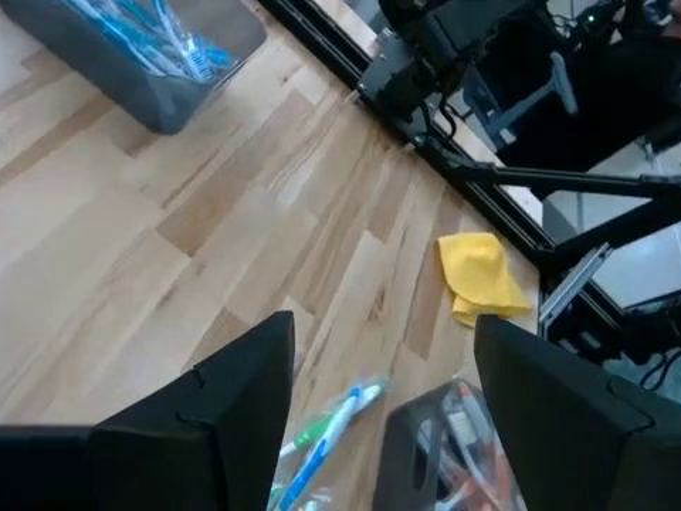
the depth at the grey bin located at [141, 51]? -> About 397 millimeters
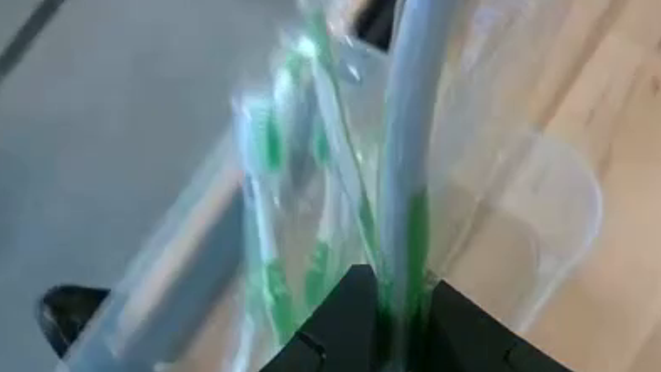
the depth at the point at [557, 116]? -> About 274 millimeters
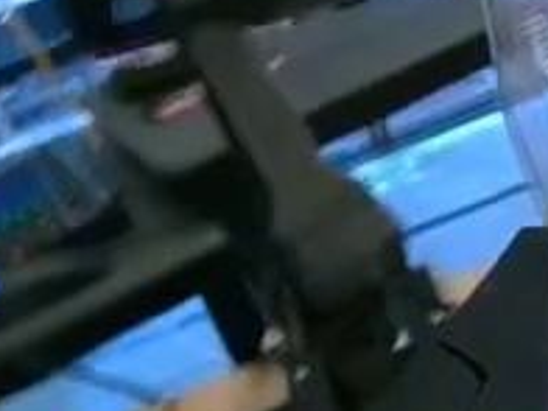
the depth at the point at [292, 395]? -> About 681 millimeters
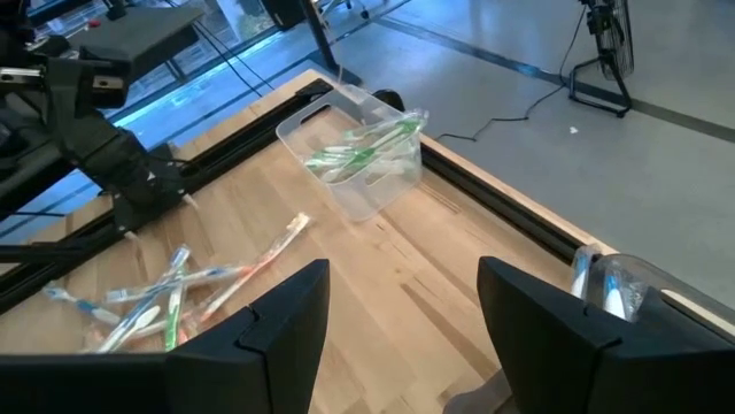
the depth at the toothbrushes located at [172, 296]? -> About 467 millimeters
